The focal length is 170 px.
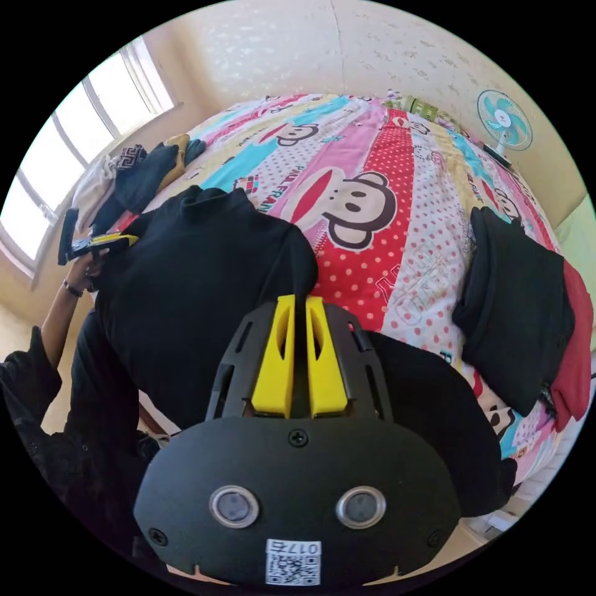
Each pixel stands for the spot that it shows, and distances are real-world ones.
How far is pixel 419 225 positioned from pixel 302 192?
20.2cm

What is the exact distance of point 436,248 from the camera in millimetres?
198

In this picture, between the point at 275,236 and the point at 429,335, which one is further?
the point at 275,236

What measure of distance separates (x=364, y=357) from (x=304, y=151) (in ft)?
1.51

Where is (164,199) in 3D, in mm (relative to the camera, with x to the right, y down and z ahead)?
(-368, -287, 339)

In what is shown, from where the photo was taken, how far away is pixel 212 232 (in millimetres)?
228

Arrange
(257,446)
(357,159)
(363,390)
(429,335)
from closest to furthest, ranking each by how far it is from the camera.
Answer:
(257,446) → (363,390) → (429,335) → (357,159)

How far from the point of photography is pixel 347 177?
27.0 centimetres

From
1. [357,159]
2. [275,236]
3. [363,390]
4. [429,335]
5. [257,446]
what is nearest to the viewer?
[257,446]

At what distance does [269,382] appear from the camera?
6.7 cm

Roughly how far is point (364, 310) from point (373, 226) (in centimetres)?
13.0

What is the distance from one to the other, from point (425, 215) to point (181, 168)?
2.122 feet

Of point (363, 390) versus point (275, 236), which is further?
point (275, 236)

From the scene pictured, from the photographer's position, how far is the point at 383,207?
0.761 feet

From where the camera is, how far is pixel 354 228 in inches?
8.81

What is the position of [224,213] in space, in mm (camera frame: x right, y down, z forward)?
(-118, -145, 240)

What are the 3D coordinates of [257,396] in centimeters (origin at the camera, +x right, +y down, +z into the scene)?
(-1.6, 3.6, 6.2)

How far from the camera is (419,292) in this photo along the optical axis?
179mm

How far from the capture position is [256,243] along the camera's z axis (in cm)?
21.4

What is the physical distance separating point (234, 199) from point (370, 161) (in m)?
0.29

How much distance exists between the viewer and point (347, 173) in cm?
27.4

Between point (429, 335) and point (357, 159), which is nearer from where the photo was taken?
point (429, 335)

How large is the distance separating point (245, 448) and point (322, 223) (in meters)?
0.26
